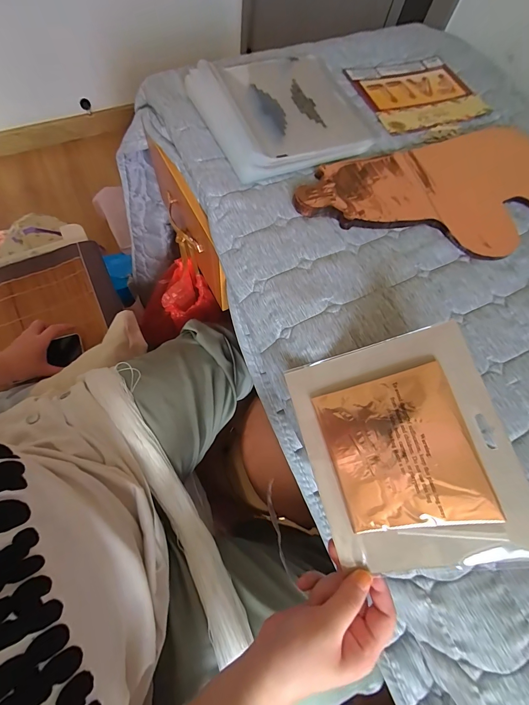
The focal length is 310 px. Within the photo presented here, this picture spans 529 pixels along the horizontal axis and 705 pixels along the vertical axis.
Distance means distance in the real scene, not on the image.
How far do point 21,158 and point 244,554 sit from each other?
5.336 ft

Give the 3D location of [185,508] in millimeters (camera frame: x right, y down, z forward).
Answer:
(-120, 235, 470)

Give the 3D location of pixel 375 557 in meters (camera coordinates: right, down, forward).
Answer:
(0.100, 0.186, 0.291)

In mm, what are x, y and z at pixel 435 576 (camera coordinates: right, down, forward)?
(145, 191, 276)

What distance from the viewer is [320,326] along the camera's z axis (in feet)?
1.117

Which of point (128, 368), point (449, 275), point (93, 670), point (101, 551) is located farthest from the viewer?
point (128, 368)

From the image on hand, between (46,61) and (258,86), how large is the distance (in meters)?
1.151

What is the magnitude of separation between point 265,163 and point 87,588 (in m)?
0.493

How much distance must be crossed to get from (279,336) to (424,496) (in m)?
0.203

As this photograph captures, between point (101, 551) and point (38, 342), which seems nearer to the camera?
point (101, 551)

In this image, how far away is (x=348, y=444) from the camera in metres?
0.301

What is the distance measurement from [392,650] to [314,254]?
0.500 meters

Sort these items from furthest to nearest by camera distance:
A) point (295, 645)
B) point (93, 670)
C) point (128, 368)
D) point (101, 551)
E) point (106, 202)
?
point (106, 202), point (128, 368), point (101, 551), point (295, 645), point (93, 670)

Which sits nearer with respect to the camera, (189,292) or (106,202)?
(189,292)

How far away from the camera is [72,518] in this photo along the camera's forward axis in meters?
0.289

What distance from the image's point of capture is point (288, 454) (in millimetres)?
473

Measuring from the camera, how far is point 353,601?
0.272 meters

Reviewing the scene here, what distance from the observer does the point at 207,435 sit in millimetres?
552

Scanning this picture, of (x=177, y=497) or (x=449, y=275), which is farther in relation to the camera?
(x=177, y=497)

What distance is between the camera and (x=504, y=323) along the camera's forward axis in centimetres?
37.0

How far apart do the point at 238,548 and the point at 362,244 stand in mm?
474

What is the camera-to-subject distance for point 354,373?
31.5 centimetres

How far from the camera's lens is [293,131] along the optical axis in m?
0.438
